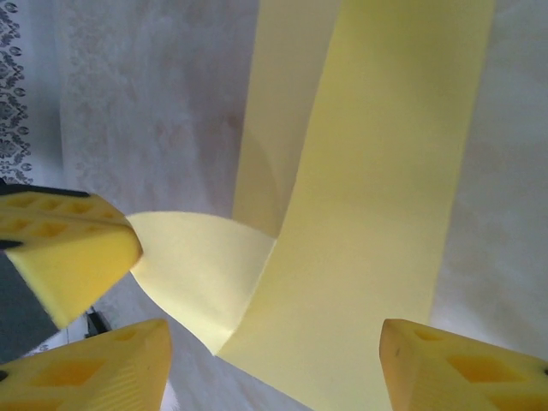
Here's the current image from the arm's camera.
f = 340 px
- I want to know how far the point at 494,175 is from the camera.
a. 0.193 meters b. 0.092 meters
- b
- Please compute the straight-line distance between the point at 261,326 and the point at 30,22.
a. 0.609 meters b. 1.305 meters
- a
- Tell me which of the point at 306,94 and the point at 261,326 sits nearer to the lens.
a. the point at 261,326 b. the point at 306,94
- b
